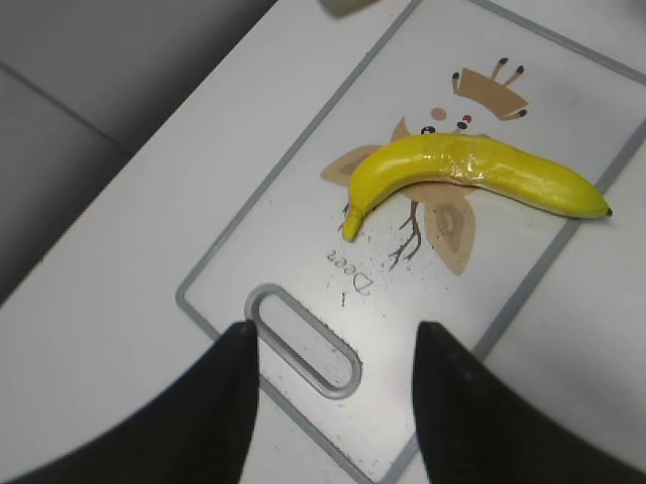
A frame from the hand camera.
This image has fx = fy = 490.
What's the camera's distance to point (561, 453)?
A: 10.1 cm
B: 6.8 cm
B
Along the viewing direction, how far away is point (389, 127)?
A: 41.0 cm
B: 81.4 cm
A
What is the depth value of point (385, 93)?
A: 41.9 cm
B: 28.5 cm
A
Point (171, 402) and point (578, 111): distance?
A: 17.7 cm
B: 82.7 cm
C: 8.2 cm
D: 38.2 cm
D
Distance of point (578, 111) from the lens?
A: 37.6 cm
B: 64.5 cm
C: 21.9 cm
A
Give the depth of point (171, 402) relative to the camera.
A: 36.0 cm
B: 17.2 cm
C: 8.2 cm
C
